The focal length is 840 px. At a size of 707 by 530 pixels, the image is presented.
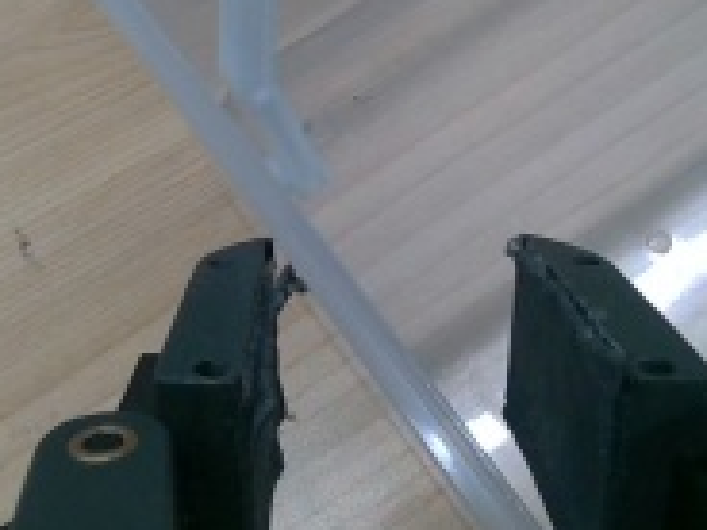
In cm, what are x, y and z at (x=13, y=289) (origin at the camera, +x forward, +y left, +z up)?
(21.6, 9.0, -0.7)

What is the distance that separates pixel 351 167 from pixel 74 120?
8.3 cm

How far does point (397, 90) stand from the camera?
0.743ft

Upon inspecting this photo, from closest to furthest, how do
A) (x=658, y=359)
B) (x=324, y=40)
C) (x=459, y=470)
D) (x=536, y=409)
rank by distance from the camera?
(x=658, y=359) < (x=536, y=409) < (x=459, y=470) < (x=324, y=40)

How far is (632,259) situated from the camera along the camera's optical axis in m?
0.198

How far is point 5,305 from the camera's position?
214mm

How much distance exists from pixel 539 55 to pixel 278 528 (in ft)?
0.453

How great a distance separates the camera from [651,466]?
0.078m

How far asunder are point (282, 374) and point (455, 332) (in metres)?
0.041

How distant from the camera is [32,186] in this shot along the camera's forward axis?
0.752ft

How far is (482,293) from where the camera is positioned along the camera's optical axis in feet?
0.651

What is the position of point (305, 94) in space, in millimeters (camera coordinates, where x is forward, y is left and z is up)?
(230, 14, 47)

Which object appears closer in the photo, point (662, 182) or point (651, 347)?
point (651, 347)

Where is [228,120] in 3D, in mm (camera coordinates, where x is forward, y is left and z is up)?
(223, 34, 39)

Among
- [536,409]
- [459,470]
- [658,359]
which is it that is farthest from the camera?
[459,470]

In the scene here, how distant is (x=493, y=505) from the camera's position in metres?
0.177

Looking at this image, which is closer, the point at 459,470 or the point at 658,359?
the point at 658,359

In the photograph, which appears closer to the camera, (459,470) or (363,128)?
(459,470)

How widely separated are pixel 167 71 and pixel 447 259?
0.098 m

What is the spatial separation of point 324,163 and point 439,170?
30 mm

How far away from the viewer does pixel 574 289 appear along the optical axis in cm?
9.2

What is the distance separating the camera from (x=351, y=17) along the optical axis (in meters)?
0.240

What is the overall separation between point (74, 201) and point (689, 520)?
187 mm
